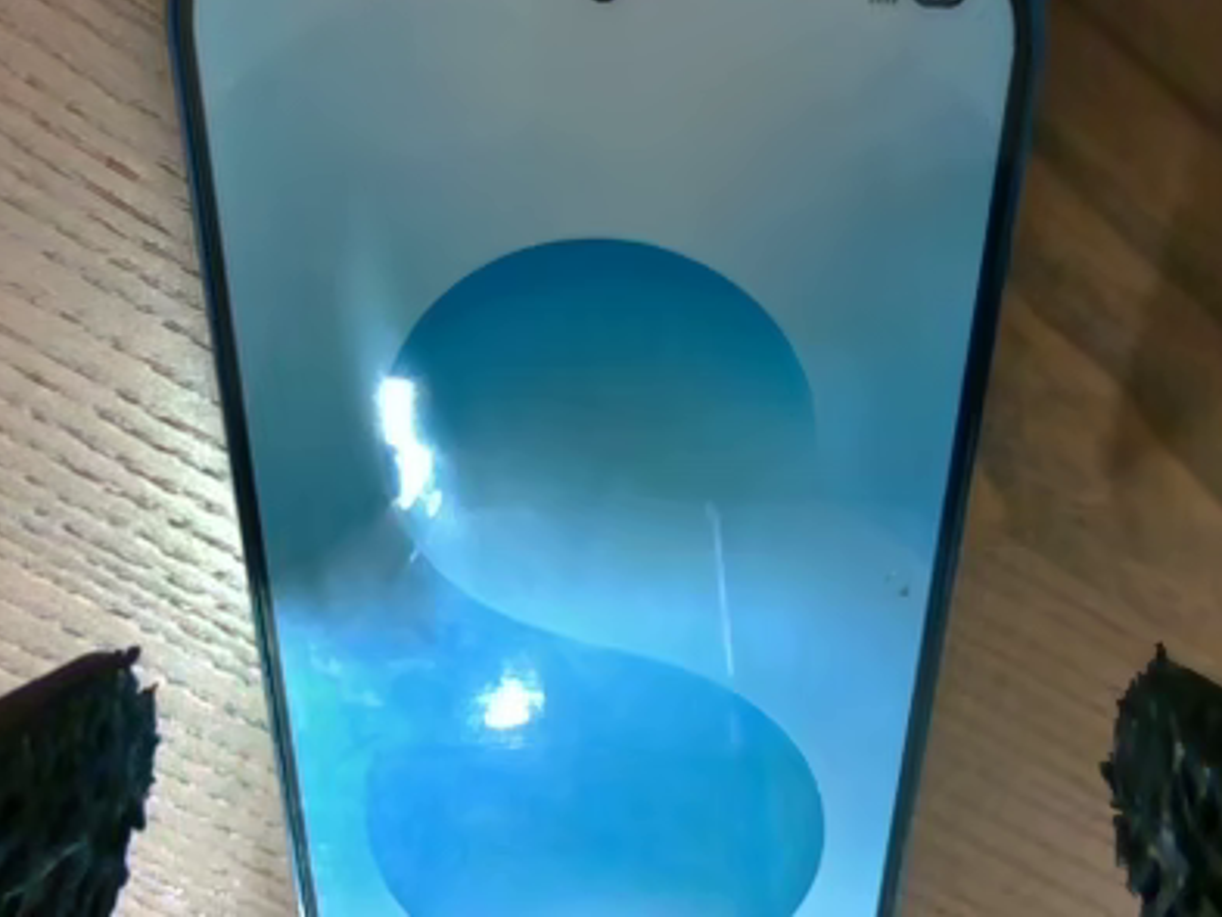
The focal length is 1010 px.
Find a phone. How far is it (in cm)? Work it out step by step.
Position in the image: (607, 421)
Edges: (228, 413), (977, 413)
Apparent span = 977 - 228 = 749 px
Actual span ≈ 7.5 cm
Depth = focal length · actual span / apparent span = 1010 · 7.5 / 749 = 10.1 cm
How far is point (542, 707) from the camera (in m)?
0.114
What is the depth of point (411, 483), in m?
0.103
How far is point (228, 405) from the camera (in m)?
0.100
